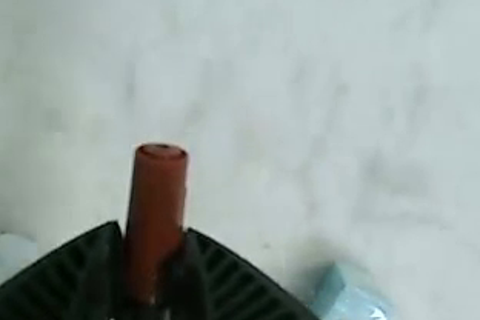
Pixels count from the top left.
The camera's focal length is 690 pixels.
Query: For a two-finger grasp, how wide is the brown cap?
Result: 0.010 metres.
Query: what depth is the brown cap at
Result: 0.127 metres.
Query: How long is the brown cap please?
Result: 0.030 metres.
